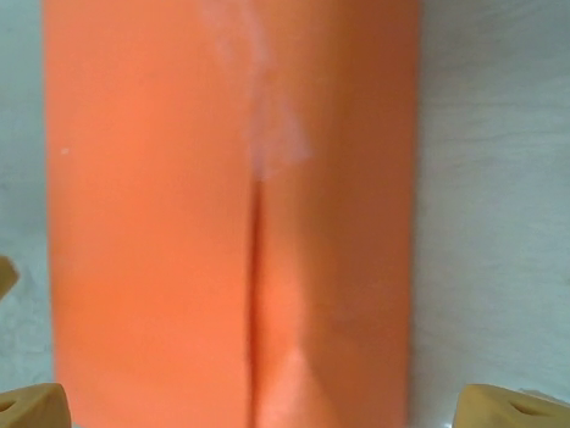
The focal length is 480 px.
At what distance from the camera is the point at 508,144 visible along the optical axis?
0.16 metres

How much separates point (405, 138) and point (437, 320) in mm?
68

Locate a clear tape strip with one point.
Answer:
(255, 90)

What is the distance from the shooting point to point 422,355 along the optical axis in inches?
7.19

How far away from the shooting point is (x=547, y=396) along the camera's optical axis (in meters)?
0.16

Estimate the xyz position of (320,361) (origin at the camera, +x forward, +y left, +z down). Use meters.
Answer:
(0.134, -0.010, 0.042)

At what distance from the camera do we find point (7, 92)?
0.41m

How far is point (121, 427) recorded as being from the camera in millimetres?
180

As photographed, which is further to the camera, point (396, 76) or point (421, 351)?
point (421, 351)

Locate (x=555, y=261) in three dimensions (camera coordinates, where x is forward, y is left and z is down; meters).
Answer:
(0.155, -0.086, 0.015)

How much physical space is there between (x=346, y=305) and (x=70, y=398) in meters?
0.14

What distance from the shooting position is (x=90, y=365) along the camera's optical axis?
193 millimetres

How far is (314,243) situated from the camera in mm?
132

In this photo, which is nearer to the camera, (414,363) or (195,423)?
(195,423)

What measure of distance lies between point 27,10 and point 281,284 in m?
0.37

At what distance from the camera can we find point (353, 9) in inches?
5.37

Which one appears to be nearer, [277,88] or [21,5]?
[277,88]

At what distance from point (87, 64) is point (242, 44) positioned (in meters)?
0.09
